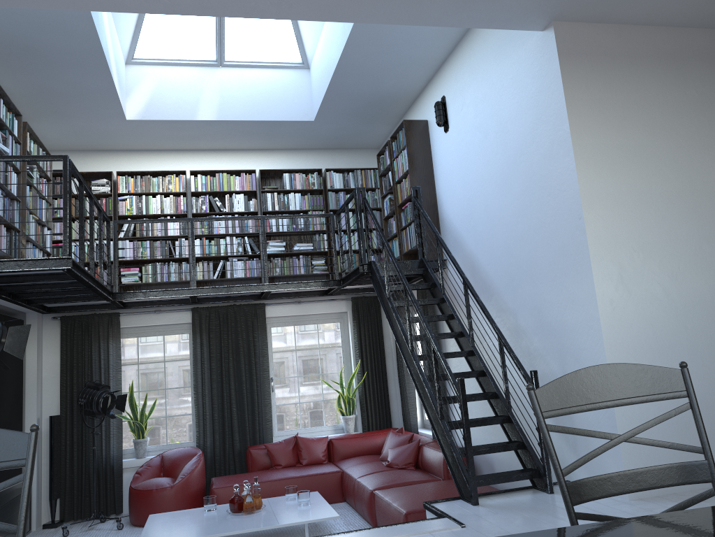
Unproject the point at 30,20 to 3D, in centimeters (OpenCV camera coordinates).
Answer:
(-271, -184, 512)

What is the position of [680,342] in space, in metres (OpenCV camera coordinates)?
(2.20, 0.67, 4.21)

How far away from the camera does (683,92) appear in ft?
15.3

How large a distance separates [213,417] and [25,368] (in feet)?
7.35

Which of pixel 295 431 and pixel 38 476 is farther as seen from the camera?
pixel 295 431

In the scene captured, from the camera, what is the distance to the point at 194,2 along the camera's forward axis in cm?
390

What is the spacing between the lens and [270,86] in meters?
7.73

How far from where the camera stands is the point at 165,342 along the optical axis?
26.2ft

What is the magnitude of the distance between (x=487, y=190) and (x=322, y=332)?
12.1 ft

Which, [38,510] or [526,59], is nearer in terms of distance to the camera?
[526,59]

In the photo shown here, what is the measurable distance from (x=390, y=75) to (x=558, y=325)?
342 centimetres

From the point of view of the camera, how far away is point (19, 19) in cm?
509

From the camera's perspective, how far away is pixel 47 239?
686 centimetres

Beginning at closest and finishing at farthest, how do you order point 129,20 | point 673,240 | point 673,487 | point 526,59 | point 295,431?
point 673,487 < point 673,240 < point 526,59 < point 129,20 < point 295,431

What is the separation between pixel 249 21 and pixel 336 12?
11.4ft

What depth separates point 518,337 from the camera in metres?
5.21

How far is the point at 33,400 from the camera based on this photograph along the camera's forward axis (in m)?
7.14

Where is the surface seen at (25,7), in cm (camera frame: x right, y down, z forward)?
(-203, -145, 379)

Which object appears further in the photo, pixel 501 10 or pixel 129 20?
pixel 129 20

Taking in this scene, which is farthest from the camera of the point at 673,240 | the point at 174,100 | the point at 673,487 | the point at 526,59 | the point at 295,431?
the point at 295,431

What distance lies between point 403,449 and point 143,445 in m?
3.20

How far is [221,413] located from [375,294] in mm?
2550

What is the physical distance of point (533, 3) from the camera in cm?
426
